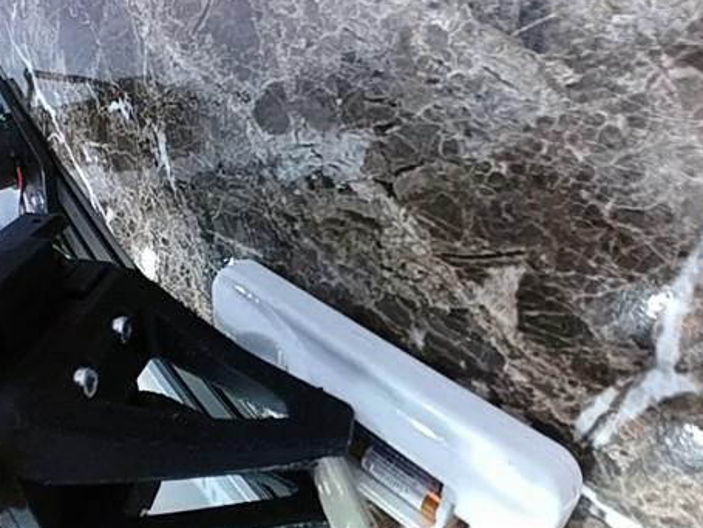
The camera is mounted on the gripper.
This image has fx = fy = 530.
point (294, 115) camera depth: 14.4cm
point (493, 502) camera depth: 10.8cm
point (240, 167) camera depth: 17.1cm
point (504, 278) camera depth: 11.2cm
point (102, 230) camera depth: 29.4cm
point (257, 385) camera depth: 12.8cm
